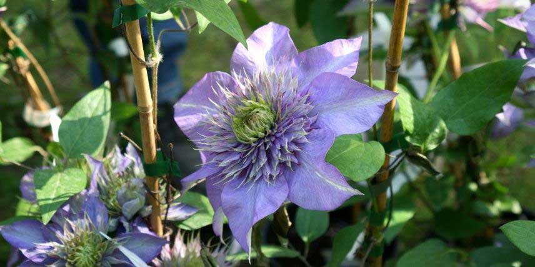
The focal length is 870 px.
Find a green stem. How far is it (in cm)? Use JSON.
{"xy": [154, 69], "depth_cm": 52.9}
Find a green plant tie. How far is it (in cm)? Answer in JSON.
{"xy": [162, 166], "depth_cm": 55.4}
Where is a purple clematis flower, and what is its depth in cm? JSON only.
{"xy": [275, 127], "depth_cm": 51.0}
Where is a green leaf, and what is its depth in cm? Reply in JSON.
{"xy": [477, 95], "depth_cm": 57.4}
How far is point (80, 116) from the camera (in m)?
0.606
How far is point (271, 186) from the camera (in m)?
0.499
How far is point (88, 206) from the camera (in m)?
0.574
